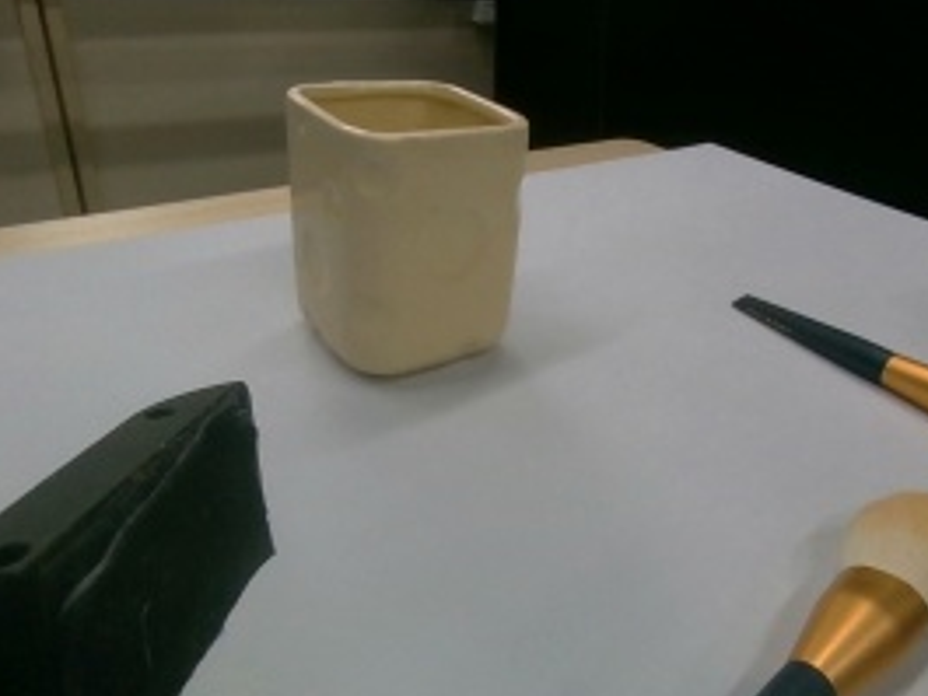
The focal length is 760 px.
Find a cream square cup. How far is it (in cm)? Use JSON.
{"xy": [404, 148], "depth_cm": 27.5}
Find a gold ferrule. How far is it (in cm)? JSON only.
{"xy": [870, 617], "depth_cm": 21.7}
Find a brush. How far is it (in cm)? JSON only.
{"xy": [912, 585], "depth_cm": 22.5}
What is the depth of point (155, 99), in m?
1.38
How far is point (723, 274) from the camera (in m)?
0.47
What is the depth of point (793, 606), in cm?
24.6
